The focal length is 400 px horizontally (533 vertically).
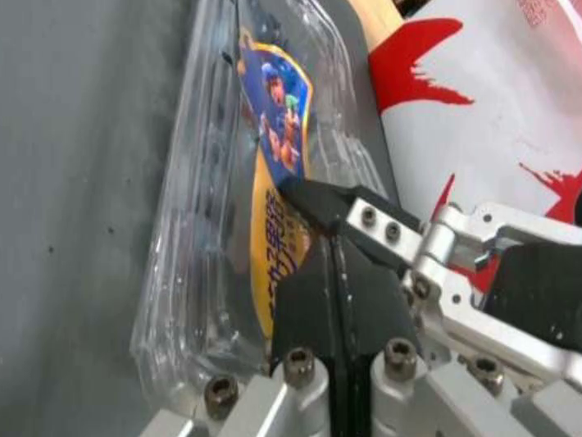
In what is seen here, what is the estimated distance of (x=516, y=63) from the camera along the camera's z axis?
0.293m

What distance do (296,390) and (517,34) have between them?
30.7 cm

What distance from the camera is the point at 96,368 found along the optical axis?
109 millimetres

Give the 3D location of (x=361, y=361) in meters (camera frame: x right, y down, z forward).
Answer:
(0.016, 0.024, 0.090)

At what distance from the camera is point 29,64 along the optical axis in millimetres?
124

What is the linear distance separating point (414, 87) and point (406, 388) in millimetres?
317

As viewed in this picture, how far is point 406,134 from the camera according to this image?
36.1cm

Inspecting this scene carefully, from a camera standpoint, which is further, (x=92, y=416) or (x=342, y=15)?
(x=342, y=15)

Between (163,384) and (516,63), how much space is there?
296 mm

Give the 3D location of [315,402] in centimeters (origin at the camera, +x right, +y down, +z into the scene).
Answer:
(0.5, 2.9, 8.2)

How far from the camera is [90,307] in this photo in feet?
0.372

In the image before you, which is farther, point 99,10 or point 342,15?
point 342,15

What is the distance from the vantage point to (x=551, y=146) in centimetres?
26.5

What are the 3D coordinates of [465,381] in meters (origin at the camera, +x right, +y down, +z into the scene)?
(0.033, 0.023, 0.073)

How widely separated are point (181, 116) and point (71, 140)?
0.044m

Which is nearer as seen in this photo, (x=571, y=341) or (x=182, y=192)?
(x=571, y=341)

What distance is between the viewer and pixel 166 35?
182 millimetres

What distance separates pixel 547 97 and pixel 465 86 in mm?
64

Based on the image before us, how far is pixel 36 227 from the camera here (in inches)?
4.31

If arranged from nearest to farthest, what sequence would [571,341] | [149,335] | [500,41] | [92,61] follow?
1. [571,341]
2. [149,335]
3. [92,61]
4. [500,41]

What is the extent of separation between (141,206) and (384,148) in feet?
0.919

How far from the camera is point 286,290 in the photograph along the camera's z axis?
0.366ft

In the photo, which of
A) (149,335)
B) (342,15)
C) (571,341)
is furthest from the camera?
(342,15)
